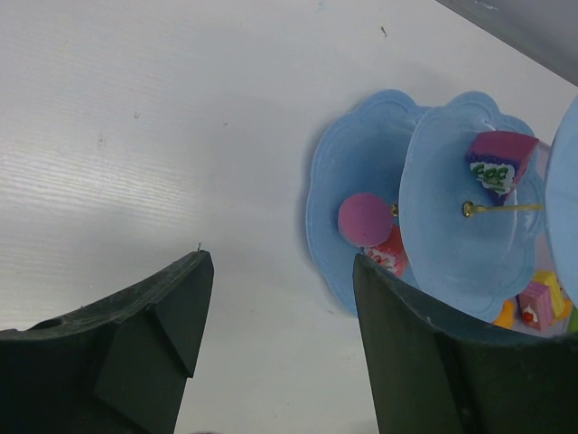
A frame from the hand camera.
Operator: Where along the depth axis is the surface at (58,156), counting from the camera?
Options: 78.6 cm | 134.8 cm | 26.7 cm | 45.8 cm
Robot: 26.7 cm
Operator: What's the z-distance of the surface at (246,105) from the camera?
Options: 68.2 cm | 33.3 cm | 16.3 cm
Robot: 33.3 cm
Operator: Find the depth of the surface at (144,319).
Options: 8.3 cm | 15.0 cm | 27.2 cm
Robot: 8.3 cm
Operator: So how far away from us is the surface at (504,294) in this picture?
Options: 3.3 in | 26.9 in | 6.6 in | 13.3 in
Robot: 13.3 in
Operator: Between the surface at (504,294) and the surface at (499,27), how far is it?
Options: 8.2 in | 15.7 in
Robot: 15.7 in
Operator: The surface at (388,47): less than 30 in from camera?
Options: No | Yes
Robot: Yes
